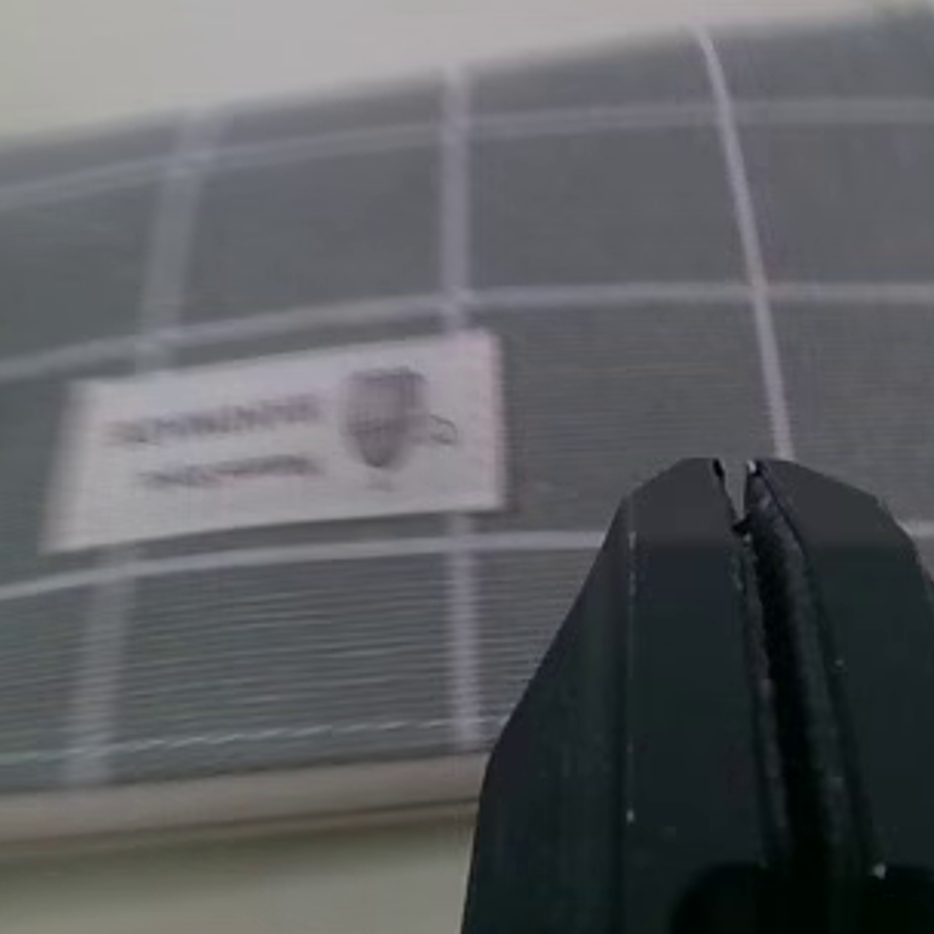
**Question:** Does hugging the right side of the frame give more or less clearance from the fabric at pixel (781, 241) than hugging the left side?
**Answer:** Less.

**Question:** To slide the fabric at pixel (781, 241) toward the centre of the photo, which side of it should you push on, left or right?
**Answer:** Right.

